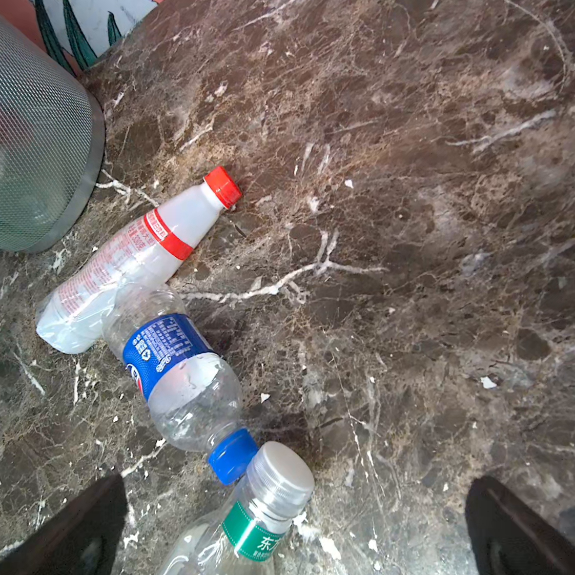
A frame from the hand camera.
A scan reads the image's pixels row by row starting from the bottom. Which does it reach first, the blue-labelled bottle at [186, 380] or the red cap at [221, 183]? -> The blue-labelled bottle
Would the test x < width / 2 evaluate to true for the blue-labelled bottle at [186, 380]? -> Yes
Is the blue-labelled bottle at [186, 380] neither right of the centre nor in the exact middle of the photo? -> Yes
